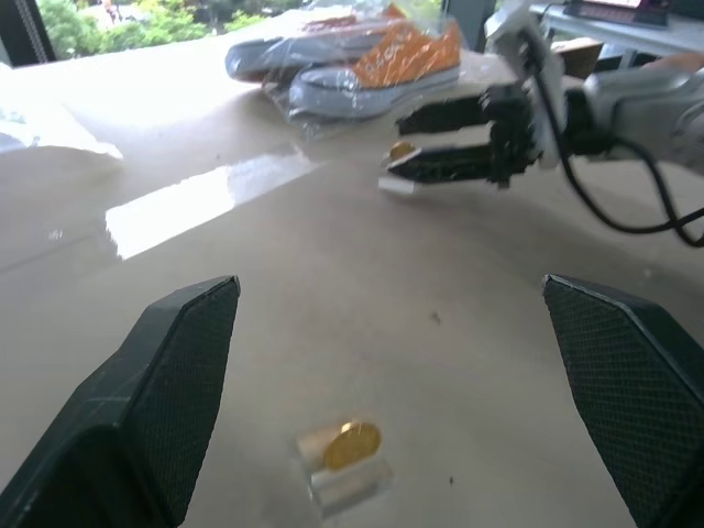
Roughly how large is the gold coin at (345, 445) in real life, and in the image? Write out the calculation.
Actual size ≈ 2.6 cm
Endpoints: (324, 455), (379, 430)
Size in pixels = √((379 − 324)² + (455 − 430)²) = 60 px
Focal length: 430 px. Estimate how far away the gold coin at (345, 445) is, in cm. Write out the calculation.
Distance = focal length × actual size ÷ size in pixels = 430 × 2.6 ÷ 60 = 18.6 cm
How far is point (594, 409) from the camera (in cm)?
8.1
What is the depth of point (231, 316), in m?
0.097
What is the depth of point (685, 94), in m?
0.275
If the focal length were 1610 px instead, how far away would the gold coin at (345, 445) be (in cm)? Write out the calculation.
Distance = focal length × actual size ÷ size in pixels = 1610 × 2.6 ÷ 60 = 69.8 cm
